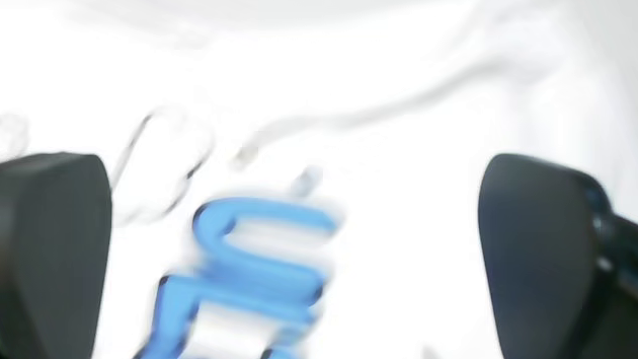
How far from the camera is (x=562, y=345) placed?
0.244ft

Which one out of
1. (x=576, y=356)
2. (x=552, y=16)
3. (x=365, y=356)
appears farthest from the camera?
(x=552, y=16)

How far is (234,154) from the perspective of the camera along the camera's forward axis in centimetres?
28.8

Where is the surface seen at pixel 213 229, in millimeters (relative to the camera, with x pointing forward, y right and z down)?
(261, -50, 24)

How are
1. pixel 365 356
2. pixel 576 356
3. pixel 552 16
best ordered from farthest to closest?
pixel 552 16, pixel 365 356, pixel 576 356

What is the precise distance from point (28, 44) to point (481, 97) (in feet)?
0.883

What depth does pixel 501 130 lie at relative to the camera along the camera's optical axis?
271 millimetres

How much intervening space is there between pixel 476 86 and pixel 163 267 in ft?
0.581

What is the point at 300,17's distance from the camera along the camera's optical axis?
333mm

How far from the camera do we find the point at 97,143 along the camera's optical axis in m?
0.299

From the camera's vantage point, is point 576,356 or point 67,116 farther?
point 67,116

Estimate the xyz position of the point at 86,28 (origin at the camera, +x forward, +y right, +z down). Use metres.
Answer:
(0.347, -0.142, -0.091)

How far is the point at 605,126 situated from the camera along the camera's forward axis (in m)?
0.272

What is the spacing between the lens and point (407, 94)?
289 millimetres

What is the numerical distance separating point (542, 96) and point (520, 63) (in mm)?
24

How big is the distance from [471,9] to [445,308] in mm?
176

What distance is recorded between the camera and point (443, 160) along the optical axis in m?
0.270

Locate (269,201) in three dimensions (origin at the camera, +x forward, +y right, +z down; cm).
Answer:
(26.9, -2.4, 1.1)

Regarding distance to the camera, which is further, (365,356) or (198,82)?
(198,82)

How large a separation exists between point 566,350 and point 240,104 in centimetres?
25.1

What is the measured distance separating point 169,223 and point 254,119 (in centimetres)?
7.3

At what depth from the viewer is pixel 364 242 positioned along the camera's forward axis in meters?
0.253

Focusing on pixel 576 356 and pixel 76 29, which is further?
pixel 76 29
